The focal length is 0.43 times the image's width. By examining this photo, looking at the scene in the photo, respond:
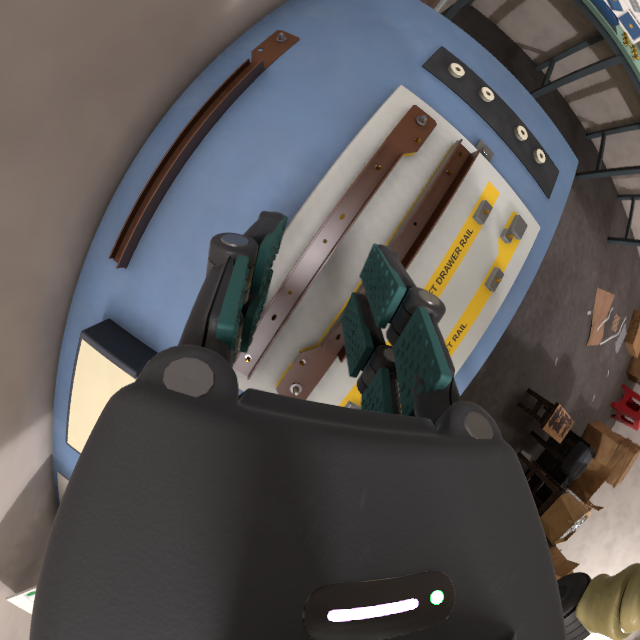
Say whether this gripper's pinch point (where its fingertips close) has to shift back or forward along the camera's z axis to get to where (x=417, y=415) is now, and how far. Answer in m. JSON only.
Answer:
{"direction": "back", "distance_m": 0.064}

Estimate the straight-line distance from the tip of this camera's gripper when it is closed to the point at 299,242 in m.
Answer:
0.106

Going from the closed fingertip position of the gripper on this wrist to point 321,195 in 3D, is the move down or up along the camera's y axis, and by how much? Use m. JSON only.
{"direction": "up", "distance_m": 0.089}

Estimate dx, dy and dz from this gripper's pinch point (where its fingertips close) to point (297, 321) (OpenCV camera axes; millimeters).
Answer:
(-18, 16, 109)

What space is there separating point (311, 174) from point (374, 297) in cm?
16.0

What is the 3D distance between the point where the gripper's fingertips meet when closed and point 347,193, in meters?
0.111

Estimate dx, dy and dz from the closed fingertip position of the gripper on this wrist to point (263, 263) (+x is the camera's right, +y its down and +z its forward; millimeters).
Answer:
(-18, -4, -38)

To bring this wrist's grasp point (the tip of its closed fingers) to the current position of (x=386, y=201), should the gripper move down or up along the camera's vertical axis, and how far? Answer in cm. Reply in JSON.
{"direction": "up", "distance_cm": 8.9}

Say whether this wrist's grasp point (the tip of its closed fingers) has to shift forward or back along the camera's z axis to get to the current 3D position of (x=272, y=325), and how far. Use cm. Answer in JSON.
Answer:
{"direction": "forward", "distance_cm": 9.7}

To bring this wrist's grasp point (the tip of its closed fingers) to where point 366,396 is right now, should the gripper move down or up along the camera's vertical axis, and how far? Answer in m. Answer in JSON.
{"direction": "down", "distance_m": 0.046}

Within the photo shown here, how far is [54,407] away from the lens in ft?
0.784

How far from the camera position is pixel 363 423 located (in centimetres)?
4.5

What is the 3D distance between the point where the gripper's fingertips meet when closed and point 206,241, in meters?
0.147

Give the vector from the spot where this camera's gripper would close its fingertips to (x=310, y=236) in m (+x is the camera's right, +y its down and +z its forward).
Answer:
(-0.006, -0.055, 0.092)

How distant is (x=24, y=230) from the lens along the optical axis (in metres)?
0.109

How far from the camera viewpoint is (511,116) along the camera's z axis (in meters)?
0.213

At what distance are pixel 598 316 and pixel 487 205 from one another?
2256mm

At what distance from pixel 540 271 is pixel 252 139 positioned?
1.602 metres

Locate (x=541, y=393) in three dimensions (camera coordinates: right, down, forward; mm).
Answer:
(1500, 498, 1380)

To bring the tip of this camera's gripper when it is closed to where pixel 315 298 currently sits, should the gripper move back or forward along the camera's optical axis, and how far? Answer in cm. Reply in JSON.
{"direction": "forward", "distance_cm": 10.6}
